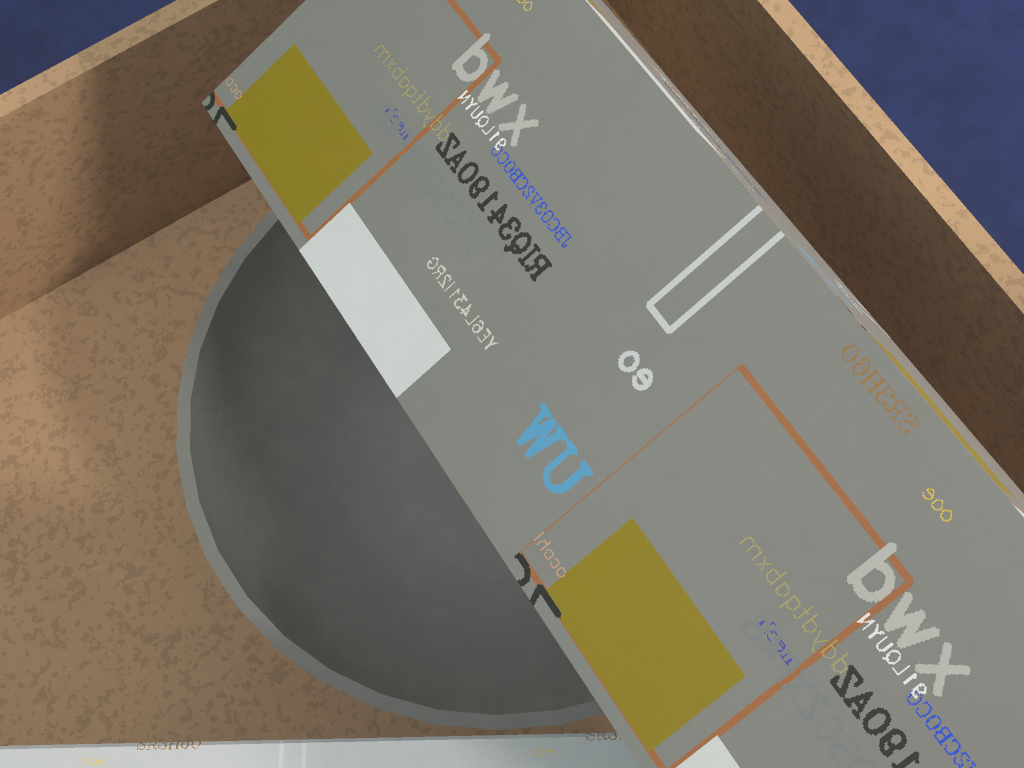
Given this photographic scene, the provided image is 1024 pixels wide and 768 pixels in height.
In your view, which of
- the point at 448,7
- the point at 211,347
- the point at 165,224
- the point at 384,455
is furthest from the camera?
the point at 165,224

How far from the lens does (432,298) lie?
11.12 inches

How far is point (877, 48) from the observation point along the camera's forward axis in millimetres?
443

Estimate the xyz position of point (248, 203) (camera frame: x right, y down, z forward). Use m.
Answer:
(-0.070, -0.048, 0.435)

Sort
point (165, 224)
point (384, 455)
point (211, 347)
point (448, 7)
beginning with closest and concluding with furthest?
point (448, 7) < point (211, 347) < point (384, 455) < point (165, 224)

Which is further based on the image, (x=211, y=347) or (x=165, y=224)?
(x=165, y=224)

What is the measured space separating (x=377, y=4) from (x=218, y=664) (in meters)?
0.167

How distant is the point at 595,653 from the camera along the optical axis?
0.839 ft

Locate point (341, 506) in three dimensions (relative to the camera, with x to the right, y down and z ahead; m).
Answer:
(-0.041, 0.029, 0.391)

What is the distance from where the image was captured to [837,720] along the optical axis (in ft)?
0.777

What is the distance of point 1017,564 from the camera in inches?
9.07

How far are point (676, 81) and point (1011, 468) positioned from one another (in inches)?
5.41

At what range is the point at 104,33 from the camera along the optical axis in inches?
18.26

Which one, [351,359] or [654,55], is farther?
[654,55]

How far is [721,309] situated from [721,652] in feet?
0.176

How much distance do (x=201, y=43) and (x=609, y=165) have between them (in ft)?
0.484

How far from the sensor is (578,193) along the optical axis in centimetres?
27.4

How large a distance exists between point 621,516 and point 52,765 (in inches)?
4.88

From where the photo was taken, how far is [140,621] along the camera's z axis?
1.286ft

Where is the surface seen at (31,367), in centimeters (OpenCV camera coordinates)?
(-12.4, -0.4, 42.1)

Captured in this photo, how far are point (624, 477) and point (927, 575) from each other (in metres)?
0.050

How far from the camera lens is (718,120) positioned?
42.4cm

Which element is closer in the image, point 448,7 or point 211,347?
point 448,7
